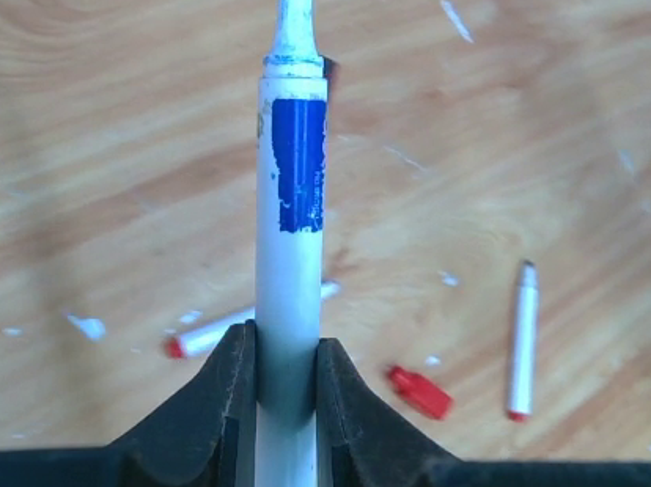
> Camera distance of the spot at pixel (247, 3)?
It's 29.3 cm away.
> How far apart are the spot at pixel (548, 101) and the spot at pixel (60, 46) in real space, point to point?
roughly 26.9 cm
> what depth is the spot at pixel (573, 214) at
About 36.8 cm from the camera.
